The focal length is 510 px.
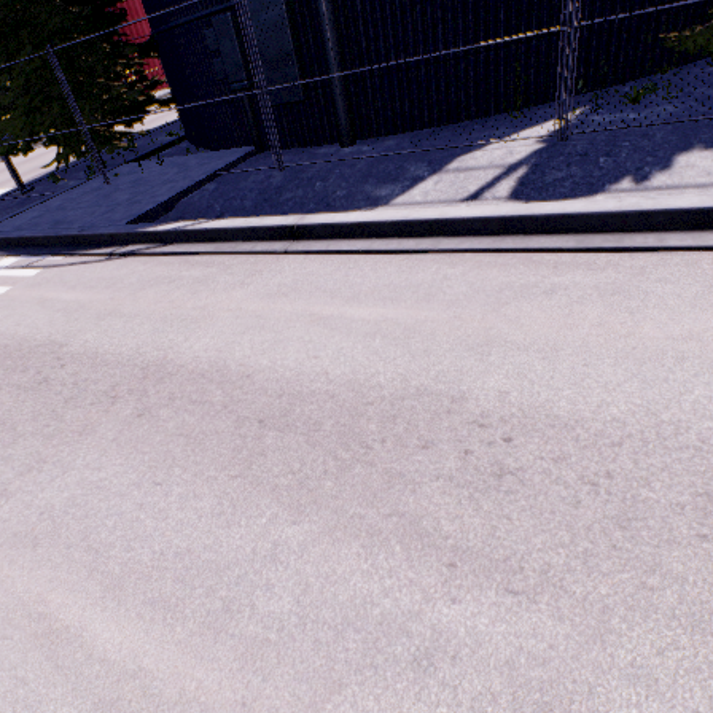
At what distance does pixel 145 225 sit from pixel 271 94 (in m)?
4.77

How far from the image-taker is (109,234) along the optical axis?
9159 millimetres

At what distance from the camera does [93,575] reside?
3.15 meters

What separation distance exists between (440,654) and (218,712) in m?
1.14

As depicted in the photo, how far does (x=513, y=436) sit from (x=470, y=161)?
6522mm

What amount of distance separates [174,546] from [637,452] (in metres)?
3.07

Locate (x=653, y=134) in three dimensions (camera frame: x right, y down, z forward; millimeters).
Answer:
(4203, -3136, 8145)

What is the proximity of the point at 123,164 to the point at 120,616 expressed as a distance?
49.8ft

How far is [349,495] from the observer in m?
3.42

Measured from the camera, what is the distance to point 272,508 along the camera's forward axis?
342cm

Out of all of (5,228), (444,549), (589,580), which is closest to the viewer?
(589,580)

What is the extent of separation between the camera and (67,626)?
2851 mm

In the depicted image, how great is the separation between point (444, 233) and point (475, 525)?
4.40m

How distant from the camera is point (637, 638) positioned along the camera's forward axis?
8.00 feet

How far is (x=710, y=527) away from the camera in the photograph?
9.45 ft

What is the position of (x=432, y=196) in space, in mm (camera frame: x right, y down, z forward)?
(1165, -2530, 8636)

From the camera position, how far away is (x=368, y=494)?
341 centimetres

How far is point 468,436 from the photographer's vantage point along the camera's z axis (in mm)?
3723

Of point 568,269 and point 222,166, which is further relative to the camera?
point 222,166

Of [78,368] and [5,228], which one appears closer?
[78,368]

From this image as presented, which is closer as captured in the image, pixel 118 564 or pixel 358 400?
pixel 118 564

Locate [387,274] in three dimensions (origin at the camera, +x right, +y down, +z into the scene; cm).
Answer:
(33, -94, 618)

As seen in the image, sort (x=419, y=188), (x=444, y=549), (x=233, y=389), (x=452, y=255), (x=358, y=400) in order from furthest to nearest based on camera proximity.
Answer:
(x=419, y=188), (x=452, y=255), (x=233, y=389), (x=358, y=400), (x=444, y=549)
